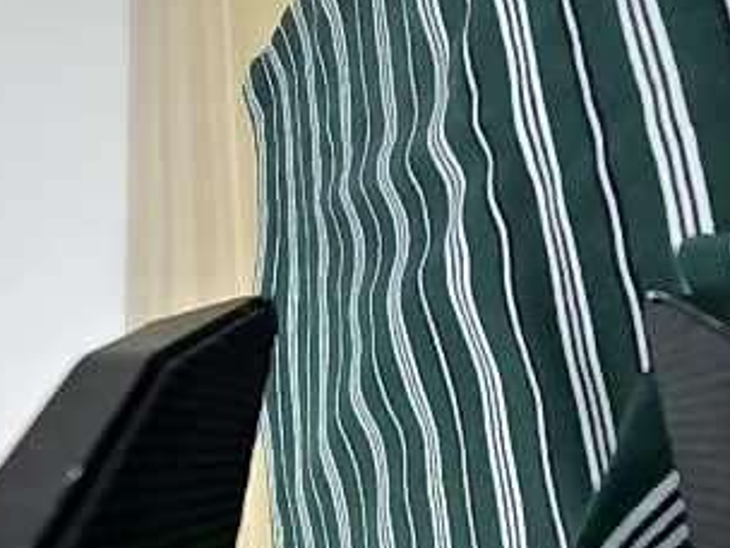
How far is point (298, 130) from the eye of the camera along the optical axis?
0.316 m

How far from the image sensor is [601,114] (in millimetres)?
140

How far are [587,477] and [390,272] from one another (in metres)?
0.100

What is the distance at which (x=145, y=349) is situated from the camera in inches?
3.05

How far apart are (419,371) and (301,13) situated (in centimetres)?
18.0

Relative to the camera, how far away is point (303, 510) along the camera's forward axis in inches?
11.70

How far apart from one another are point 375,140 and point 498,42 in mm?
74

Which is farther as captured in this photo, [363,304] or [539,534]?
[363,304]

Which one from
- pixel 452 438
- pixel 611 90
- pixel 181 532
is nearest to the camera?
pixel 181 532

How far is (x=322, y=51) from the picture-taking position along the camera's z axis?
0.948 ft

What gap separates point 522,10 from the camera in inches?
6.46

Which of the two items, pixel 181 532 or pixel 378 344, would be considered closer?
pixel 181 532

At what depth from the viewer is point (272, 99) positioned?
0.351 metres

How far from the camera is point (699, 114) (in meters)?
0.118

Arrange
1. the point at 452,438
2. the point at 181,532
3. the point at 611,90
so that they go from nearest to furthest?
1. the point at 181,532
2. the point at 611,90
3. the point at 452,438

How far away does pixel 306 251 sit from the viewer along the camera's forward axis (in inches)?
12.05

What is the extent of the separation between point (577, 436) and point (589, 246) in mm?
39

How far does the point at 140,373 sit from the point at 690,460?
2.41 inches

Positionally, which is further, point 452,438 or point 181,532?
point 452,438

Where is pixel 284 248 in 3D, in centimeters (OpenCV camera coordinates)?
(-3.5, -1.2, 32.9)

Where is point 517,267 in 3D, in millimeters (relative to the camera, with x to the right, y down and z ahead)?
(36, -1, 166)

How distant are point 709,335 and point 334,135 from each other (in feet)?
0.692

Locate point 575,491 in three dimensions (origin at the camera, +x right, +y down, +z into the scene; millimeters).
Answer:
(43, 45, 149)
